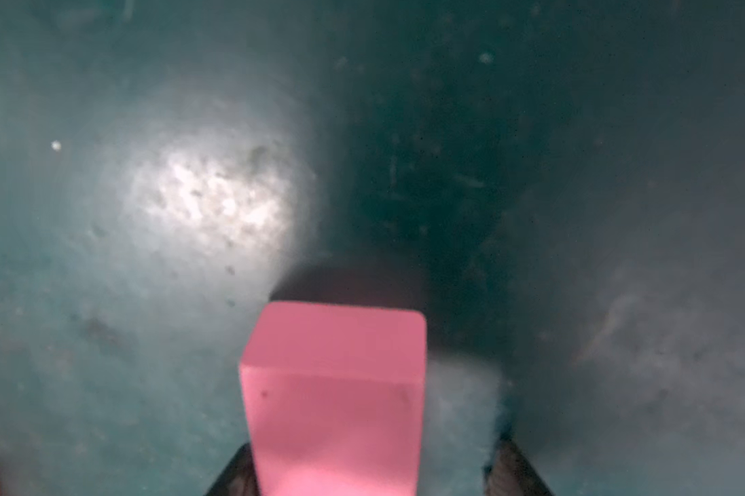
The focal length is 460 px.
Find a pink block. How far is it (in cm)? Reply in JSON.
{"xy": [334, 363], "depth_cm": 7.1}
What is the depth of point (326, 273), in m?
0.08
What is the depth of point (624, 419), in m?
0.09
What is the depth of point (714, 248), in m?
0.07
